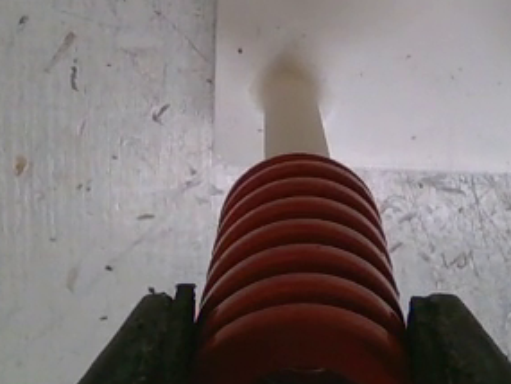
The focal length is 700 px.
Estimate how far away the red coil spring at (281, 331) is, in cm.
8.8
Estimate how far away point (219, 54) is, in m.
0.18
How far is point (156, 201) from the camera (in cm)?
20.6
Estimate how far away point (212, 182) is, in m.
0.20
